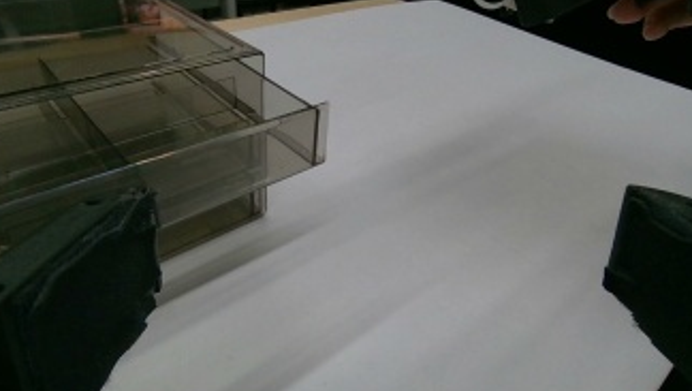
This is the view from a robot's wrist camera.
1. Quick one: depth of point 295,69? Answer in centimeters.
Approx. 47.0 centimeters
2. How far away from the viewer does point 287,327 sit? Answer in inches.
Approx. 8.9 inches
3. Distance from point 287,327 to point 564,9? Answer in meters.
Approx. 0.188 meters
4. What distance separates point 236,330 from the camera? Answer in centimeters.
Approx. 22.2 centimeters
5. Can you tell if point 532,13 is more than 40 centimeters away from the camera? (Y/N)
N
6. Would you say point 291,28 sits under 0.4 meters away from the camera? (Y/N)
N
